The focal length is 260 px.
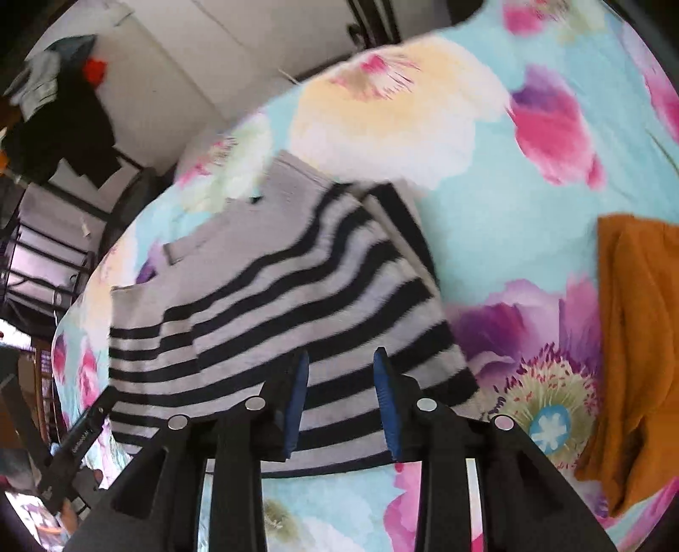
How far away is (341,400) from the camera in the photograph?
0.510ft

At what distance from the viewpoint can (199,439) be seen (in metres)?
0.064

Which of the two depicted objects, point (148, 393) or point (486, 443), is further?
point (148, 393)

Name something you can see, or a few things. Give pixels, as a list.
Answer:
- orange garment (632, 340)

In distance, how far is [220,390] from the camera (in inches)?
7.54

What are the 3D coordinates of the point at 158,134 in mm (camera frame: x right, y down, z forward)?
(-514, -430, 503)

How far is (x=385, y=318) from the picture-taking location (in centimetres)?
15.5

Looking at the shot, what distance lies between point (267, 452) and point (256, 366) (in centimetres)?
12.7

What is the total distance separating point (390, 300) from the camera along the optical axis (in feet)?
0.499

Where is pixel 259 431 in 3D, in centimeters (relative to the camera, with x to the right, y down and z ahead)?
(-2.5, 4.4, 6.9)

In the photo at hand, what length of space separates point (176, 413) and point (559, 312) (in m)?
0.340

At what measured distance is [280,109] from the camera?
23.3cm

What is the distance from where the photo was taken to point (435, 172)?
177 millimetres

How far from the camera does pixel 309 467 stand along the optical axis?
150mm

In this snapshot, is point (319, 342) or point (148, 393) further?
point (148, 393)

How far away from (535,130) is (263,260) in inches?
10.39

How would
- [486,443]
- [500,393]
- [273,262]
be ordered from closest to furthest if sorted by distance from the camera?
[486,443]
[500,393]
[273,262]

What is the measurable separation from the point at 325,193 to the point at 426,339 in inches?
4.47
